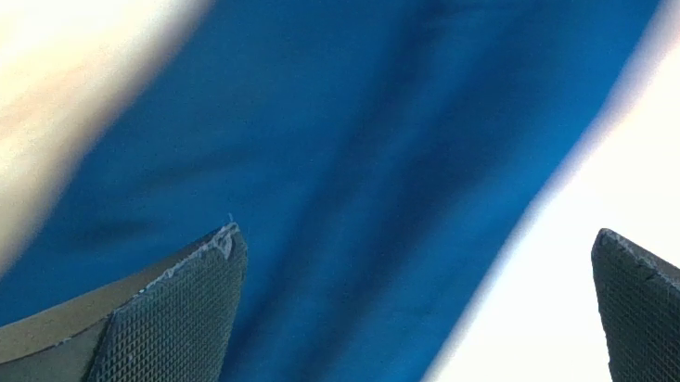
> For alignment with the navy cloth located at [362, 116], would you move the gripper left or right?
left
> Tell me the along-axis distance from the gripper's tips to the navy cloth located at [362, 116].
7.9 cm
